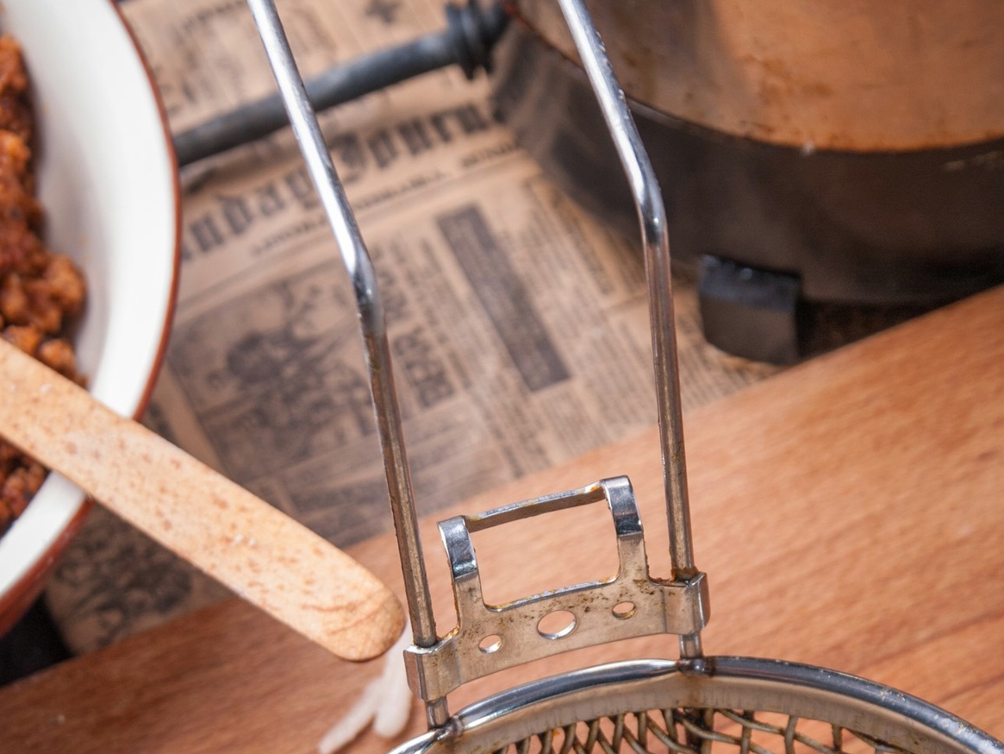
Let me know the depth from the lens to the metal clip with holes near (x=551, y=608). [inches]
17.7
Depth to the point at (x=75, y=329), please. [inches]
21.4
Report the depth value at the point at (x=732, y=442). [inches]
21.5
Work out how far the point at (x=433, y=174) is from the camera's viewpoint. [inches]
24.6
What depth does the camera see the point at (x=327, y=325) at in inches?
23.8
